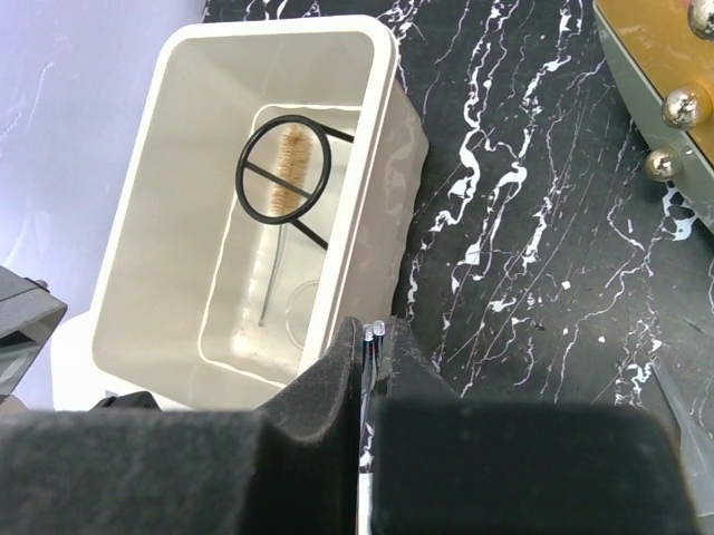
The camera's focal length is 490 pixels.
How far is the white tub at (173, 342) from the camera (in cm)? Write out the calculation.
Physical size ≈ 23.0 cm
Edges: (126, 180), (396, 281)
Apparent size = √((396 - 126)² + (281 - 180)²) = 288 px
Distance = focal length · physical size / apparent size = 490 · 23.0 / 288 = 39.1 cm
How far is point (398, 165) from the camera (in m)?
0.37
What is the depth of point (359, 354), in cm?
10.9
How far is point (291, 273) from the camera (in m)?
0.48
